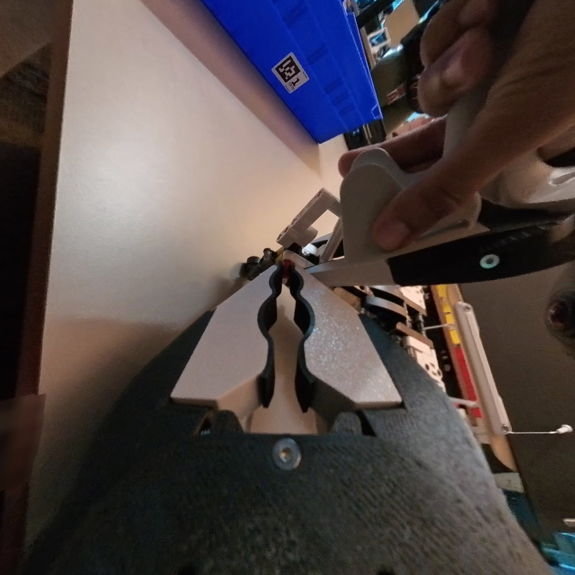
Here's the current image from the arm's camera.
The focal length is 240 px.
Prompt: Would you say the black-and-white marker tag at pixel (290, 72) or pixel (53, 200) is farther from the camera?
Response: black-and-white marker tag at pixel (290, 72)

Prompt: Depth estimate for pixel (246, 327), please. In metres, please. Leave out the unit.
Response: 0.087

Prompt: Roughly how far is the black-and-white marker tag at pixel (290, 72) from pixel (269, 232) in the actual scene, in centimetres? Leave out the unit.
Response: 21.9

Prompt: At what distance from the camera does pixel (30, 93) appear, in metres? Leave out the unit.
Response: 0.103

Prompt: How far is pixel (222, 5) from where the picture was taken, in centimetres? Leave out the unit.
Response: 22.4

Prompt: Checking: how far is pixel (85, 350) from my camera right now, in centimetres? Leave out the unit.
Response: 9.5

